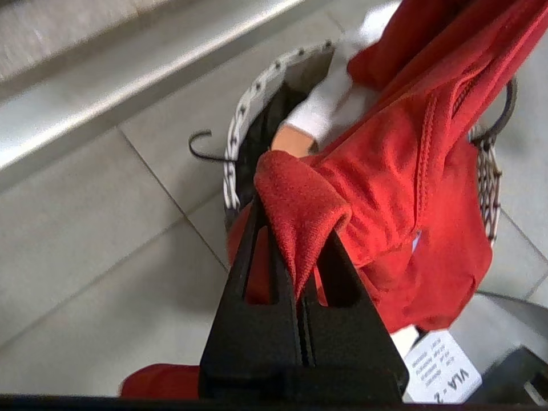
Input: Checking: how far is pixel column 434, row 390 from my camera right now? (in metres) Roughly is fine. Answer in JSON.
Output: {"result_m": 0.51}
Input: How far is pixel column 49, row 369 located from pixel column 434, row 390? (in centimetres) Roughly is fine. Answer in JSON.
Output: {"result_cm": 62}
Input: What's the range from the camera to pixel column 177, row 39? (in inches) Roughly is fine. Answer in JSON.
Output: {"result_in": 27}
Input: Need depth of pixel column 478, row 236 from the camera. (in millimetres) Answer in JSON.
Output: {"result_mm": 476}
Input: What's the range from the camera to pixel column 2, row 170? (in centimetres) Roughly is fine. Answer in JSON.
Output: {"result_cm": 63}
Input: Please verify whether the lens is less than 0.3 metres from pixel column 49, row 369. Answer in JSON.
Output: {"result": false}
